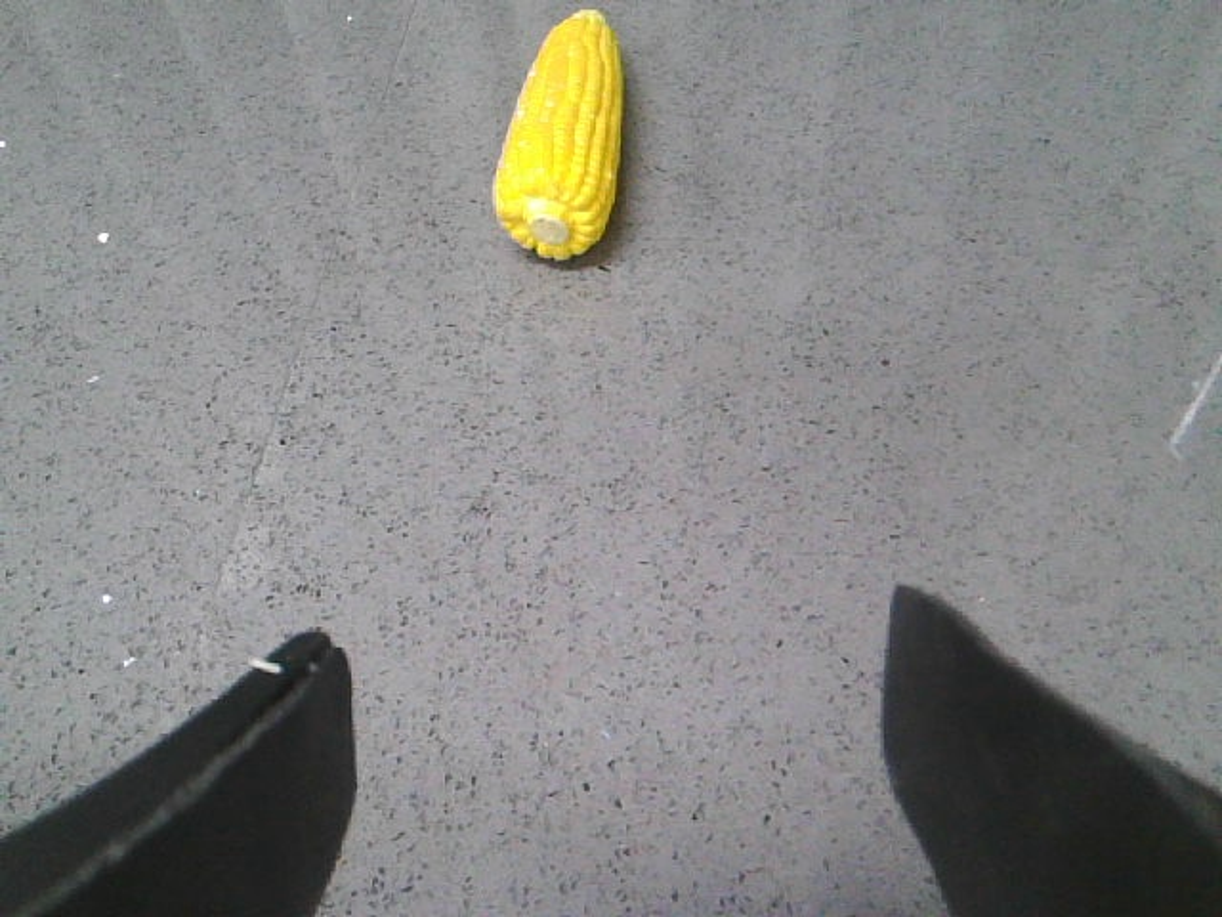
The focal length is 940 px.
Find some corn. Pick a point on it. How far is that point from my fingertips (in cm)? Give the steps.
Where the fingertips would meet: at (629, 694), depth ≈ 11.7 cm
Corn: at (554, 190), depth ≈ 38.7 cm
Ahead = object depth - fingertip depth = 38.7 - 11.7 = 27.0 cm
Right of the fingertips ≈ -2.4 cm
Down from the fingertips ≈ -13.3 cm
Total distance = √(ahead² + right² + down²) = √(27.0² + (-2.4)² + (-13.3)²) = 30.2 cm
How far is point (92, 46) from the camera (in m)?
0.548
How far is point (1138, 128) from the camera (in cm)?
46.6
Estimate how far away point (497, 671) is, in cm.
29.7
